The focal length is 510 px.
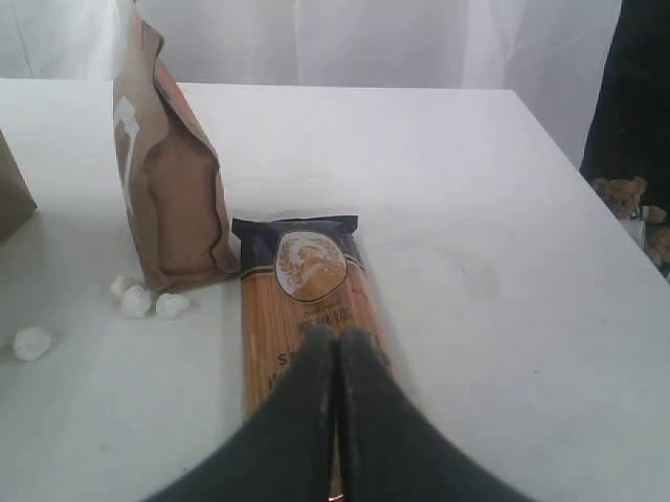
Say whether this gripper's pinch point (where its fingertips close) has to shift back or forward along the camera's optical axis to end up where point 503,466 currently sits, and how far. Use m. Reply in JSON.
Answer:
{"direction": "forward", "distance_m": 0.150}

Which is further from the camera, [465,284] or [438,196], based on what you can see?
[438,196]

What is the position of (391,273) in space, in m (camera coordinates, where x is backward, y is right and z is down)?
(-0.396, 0.044, 0.035)

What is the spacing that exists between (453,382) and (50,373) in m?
0.242

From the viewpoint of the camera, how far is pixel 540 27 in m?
0.732

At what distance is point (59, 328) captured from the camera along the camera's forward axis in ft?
1.120

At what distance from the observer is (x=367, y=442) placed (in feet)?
0.239

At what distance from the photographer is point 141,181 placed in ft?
1.079

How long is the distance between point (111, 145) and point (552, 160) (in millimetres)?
473

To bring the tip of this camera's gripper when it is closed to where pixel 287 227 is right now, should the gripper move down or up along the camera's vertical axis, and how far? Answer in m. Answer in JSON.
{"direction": "up", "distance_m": 0.032}

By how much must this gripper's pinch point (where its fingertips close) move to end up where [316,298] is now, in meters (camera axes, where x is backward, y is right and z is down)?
(-0.210, -0.010, 0.013)

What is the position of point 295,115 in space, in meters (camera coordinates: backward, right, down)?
(-0.641, -0.047, -0.140)

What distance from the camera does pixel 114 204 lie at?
1.524ft

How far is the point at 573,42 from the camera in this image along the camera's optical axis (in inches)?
29.29

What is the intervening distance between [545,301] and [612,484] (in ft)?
0.445

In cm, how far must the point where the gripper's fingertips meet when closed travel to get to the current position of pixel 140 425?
21.0

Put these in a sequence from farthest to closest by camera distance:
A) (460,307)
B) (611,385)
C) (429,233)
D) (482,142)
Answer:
(482,142), (429,233), (460,307), (611,385)

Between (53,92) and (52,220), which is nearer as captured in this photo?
(52,220)

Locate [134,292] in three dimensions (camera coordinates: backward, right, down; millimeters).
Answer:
(-351, -135, 44)

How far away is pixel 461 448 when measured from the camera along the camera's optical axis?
0.278m

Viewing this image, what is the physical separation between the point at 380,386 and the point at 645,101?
3.123 ft

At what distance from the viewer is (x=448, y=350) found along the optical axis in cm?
33.4

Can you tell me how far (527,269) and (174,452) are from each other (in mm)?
282

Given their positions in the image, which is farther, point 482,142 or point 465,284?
point 482,142

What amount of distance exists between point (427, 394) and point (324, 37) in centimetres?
58.5

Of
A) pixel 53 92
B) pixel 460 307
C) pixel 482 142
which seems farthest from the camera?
pixel 53 92

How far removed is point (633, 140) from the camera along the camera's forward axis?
89.7cm
